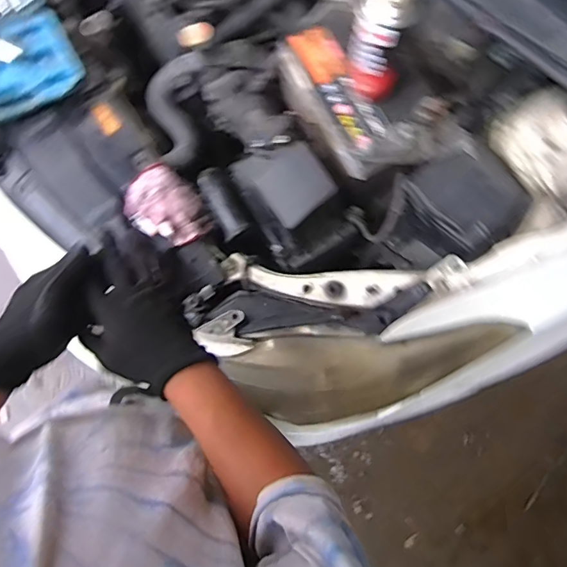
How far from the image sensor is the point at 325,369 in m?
0.66

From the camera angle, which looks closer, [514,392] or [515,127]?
[515,127]

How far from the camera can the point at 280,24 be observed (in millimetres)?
848

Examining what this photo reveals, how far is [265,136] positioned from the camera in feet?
2.44

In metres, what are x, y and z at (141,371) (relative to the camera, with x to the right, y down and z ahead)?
(-0.129, 0.080, 0.416)

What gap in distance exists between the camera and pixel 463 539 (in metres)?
1.27

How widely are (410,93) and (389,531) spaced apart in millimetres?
1158

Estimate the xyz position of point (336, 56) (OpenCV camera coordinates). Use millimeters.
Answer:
(84, -357, 719)

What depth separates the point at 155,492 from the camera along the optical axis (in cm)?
35.5

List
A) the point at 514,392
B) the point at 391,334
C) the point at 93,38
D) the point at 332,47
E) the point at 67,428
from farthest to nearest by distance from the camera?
the point at 514,392 > the point at 93,38 > the point at 332,47 > the point at 391,334 > the point at 67,428

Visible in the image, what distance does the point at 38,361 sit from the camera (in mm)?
449

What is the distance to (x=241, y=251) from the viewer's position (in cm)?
80.2

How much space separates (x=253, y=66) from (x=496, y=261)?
539 millimetres

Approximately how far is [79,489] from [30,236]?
0.65 m

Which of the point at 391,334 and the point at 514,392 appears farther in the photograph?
the point at 514,392

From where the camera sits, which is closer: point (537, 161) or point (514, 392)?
point (537, 161)

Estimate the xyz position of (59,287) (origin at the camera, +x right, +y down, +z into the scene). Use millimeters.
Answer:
(-216, 4, 439)

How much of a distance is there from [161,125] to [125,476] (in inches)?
26.34

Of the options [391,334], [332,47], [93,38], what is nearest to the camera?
[391,334]

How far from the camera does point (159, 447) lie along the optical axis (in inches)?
17.31

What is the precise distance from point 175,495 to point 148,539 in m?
0.06

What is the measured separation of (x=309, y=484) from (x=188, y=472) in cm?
10.9

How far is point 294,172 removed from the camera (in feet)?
2.31
